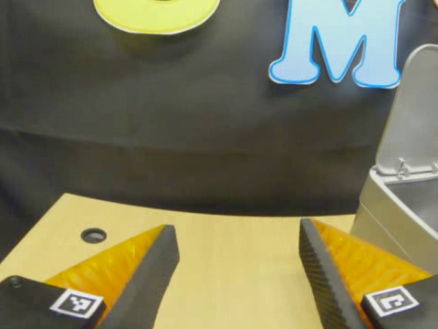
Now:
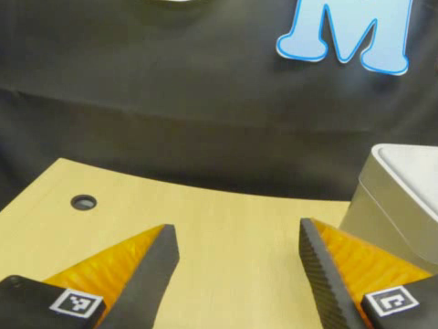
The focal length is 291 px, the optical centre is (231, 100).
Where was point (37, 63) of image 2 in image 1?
[34, 101]
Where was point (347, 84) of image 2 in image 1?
[341, 103]
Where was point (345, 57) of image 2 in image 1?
[337, 76]
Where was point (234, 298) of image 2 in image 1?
[251, 319]
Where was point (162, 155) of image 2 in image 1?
[166, 185]
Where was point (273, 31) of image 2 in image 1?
[264, 57]
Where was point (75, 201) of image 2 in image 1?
[85, 234]
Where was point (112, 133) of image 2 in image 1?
[115, 167]
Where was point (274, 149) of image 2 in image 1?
[275, 171]
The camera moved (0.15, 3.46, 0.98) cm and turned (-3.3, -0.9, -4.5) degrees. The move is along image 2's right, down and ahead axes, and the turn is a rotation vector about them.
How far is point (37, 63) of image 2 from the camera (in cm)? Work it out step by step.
In image 1: (34, 101)
Lens distortion: too large to triangulate
Depth ≈ 61.8 cm
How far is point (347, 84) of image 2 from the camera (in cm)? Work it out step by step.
In image 1: (341, 103)
Lens distortion: too large to triangulate
Depth ≈ 68.8 cm
